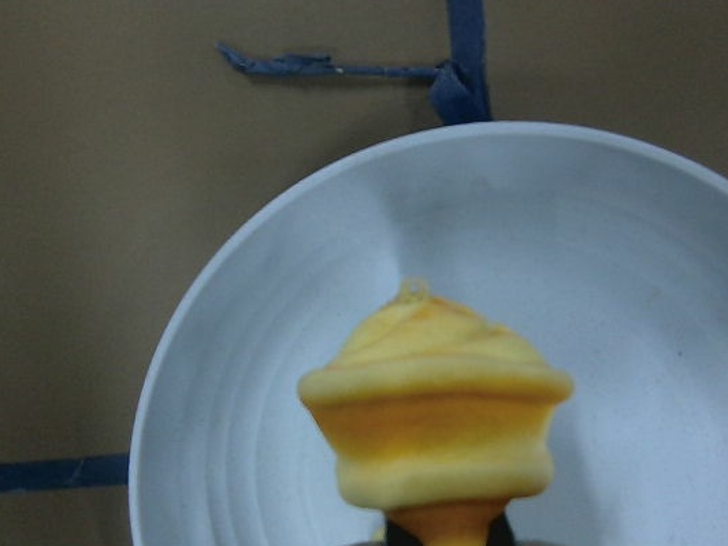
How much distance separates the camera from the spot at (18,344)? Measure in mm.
Around 207 millimeters
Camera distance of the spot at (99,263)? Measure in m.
Around 0.200 meters
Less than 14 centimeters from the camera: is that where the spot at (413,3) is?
No
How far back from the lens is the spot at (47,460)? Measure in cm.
Around 20.9 centimeters
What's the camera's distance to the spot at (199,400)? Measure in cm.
Around 18.0 centimeters
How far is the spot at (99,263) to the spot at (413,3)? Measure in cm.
Around 12.1 centimeters
